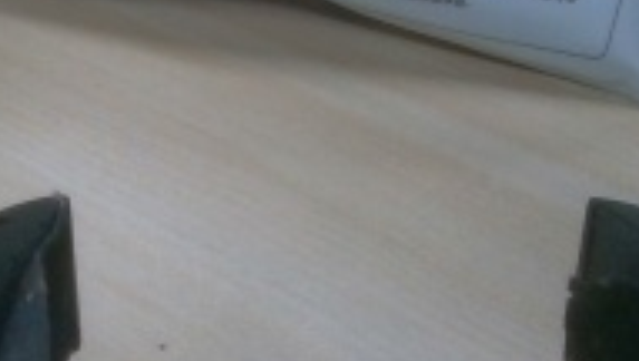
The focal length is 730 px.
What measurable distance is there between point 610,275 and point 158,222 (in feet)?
0.331

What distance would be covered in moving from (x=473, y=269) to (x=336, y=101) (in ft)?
0.173

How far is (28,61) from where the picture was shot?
0.188 meters

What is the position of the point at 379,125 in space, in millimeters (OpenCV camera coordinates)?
(14, -13, 174)

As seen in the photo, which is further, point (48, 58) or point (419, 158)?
point (48, 58)

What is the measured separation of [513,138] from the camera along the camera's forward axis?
6.71 inches

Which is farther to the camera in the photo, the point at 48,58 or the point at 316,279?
the point at 48,58

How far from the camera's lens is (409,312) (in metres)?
0.147

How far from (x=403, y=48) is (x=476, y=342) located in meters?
0.078

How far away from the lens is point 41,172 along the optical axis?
16.9 centimetres

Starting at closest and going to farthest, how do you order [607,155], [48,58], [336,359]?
[336,359] < [607,155] < [48,58]

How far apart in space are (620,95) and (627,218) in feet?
0.327

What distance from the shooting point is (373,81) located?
0.594ft

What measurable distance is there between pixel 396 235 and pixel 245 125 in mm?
46

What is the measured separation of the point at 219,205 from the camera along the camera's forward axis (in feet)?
0.532

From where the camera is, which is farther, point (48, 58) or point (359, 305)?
point (48, 58)

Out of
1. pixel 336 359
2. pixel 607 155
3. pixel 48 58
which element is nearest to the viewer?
pixel 336 359

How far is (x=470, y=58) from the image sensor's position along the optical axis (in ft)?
0.603

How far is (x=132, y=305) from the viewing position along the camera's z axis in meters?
0.149

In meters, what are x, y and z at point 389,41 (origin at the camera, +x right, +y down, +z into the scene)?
(0.017, -0.035, 0.188)

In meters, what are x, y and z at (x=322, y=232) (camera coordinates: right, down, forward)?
(0.000, 0.011, 0.158)

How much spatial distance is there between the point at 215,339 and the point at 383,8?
0.278 ft

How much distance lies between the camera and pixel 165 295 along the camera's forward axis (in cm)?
15.0
